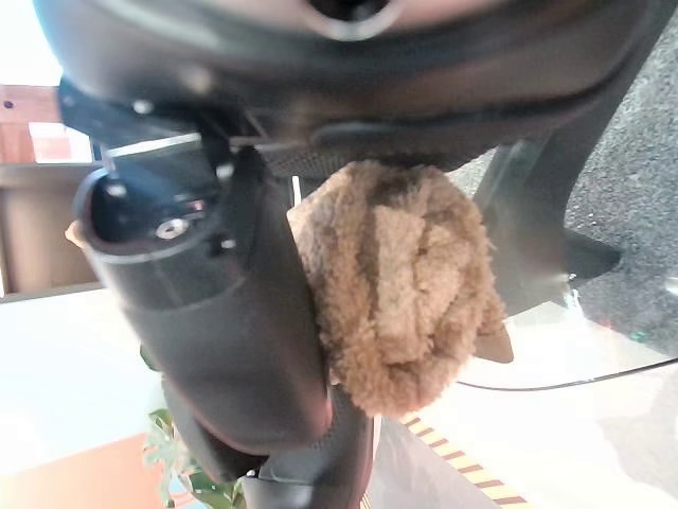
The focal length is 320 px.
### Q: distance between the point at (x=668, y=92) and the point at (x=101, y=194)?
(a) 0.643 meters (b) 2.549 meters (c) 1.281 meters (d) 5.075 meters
a

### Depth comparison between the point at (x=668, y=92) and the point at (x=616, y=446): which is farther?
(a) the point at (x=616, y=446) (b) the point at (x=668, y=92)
a

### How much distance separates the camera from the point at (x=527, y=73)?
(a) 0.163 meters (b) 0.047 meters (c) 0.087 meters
b

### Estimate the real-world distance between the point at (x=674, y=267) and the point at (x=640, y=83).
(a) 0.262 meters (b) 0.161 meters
a

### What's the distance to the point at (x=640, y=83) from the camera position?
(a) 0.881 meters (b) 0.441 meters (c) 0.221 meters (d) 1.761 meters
b

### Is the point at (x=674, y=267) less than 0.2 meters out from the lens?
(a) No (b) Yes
a

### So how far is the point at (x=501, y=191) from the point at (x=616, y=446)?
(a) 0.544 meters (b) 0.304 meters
a

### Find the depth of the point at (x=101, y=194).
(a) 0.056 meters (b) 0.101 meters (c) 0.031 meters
a

